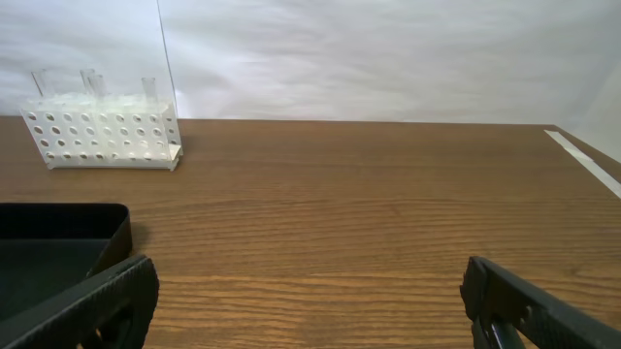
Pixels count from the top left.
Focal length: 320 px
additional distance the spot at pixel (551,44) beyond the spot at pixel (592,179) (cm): 8.0
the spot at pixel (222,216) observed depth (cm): 37.6
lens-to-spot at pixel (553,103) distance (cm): 62.5
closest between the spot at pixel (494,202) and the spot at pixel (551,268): spot at pixel (551,268)
